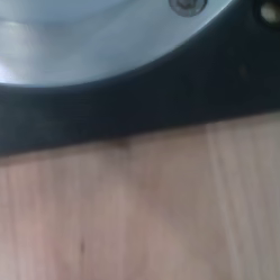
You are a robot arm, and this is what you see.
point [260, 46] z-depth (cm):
17.2
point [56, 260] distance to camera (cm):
16.8
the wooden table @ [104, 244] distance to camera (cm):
16.9
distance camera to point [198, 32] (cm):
15.6
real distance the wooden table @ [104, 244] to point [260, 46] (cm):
6.1
